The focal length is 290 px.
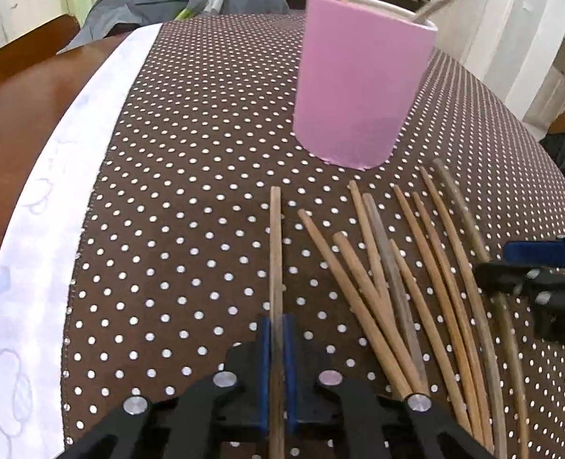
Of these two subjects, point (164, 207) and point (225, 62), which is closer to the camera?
point (164, 207)

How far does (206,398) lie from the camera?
0.062 m

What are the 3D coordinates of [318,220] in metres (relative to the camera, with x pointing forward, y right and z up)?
(0.162, 0.020, 0.005)

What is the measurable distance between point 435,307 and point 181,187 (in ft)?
0.535

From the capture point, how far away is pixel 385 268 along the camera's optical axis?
148 millimetres

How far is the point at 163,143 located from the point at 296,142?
9.7cm

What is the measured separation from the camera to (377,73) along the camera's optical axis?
13.0cm

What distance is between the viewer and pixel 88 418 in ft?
0.283

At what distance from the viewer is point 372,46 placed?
118mm

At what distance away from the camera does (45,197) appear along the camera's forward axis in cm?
15.2

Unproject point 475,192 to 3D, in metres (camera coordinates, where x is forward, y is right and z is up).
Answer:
(0.197, 0.158, 0.033)

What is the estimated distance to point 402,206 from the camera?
0.568ft

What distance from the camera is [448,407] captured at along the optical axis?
0.106 metres

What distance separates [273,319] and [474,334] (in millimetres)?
116

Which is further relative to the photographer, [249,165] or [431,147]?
[431,147]

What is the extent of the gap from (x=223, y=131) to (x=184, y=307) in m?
0.133

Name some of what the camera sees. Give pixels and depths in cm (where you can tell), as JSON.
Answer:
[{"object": "chair", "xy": [23, 50]}, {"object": "pink cup", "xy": [359, 82], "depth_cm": 13.8}, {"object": "white strip", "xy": [37, 236], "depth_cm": 13.5}]

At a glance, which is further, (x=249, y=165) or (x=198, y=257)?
(x=249, y=165)
